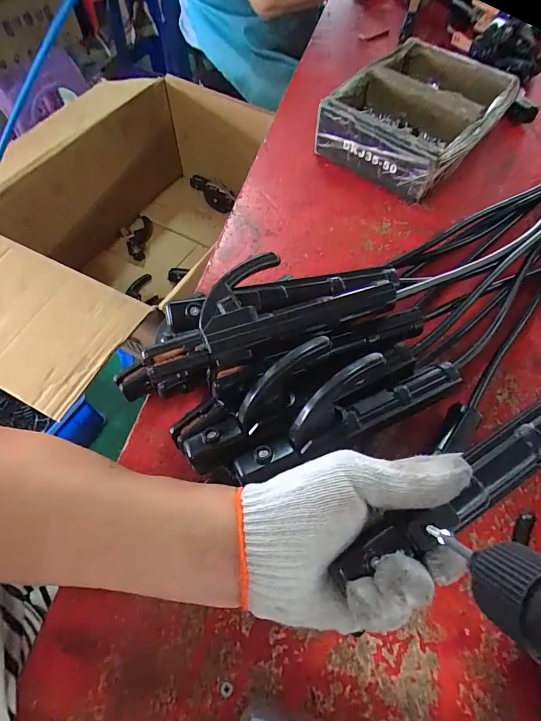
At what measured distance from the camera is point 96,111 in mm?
967

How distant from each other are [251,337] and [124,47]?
7.191ft

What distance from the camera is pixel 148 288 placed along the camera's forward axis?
799mm

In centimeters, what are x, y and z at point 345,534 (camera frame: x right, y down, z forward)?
(4.0, 9.4, 20.7)

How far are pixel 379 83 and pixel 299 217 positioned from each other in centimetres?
24.0

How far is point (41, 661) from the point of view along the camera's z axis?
263mm

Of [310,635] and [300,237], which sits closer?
[310,635]

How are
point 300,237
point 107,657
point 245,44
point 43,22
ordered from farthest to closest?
1. point 43,22
2. point 245,44
3. point 300,237
4. point 107,657

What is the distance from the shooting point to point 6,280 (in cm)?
52.5

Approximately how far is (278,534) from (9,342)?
44.7cm

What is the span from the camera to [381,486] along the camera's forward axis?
213 millimetres

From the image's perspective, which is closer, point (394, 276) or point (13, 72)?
point (394, 276)

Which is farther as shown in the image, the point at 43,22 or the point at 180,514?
the point at 43,22

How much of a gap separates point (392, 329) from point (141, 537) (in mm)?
252

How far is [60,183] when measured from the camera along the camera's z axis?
797mm

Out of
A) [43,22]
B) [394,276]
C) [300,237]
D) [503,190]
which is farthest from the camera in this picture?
[43,22]

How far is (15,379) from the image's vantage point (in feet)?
1.504

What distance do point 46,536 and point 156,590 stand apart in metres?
0.074

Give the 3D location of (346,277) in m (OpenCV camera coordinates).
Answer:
(0.066, -0.072, 0.333)

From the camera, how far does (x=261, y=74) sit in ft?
2.567

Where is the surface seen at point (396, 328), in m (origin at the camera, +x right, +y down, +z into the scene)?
(0.112, -0.028, 0.341)

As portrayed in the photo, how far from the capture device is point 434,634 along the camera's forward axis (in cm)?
27.5

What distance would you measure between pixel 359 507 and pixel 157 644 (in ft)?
0.605
